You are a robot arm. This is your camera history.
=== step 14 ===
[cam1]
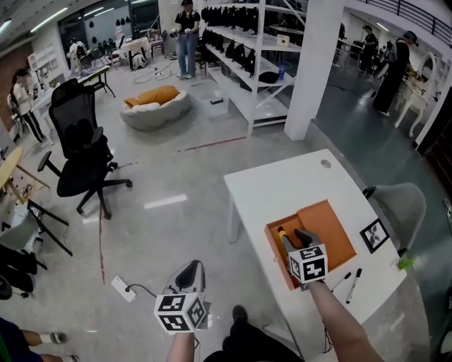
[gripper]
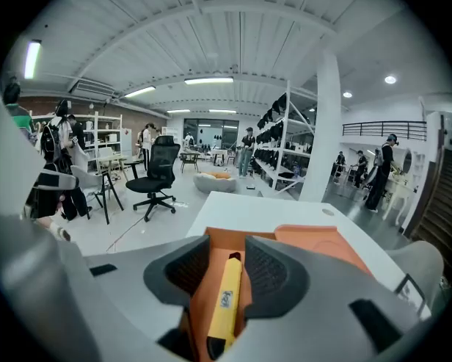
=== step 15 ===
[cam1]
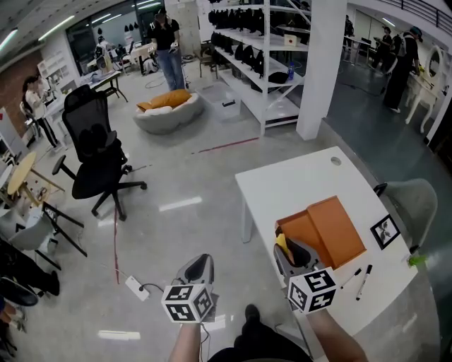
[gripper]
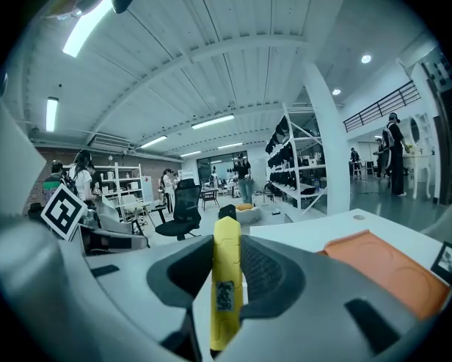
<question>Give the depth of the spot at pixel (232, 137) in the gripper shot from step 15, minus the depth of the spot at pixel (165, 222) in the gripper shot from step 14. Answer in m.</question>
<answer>3.48 m</answer>
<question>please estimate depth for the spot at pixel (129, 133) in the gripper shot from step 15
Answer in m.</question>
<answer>2.98 m</answer>
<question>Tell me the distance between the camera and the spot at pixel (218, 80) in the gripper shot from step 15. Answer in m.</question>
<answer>1.82 m</answer>
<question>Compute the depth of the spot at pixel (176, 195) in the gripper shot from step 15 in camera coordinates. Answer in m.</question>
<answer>1.85 m</answer>
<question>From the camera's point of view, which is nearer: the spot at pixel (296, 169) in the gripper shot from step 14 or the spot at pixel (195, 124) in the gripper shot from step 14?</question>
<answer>The spot at pixel (296, 169) in the gripper shot from step 14</answer>
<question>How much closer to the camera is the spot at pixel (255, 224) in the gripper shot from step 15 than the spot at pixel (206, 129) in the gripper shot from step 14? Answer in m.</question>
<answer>3.14 m</answer>
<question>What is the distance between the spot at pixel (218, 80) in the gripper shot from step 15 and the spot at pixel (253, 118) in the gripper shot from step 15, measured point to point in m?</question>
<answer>2.12 m</answer>
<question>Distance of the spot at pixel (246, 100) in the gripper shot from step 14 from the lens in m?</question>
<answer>4.00 m</answer>
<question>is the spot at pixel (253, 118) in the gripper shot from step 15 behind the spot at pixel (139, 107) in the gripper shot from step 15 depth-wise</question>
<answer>Yes</answer>
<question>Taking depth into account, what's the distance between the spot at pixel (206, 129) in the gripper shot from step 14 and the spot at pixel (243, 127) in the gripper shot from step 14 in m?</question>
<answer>1.88 m</answer>
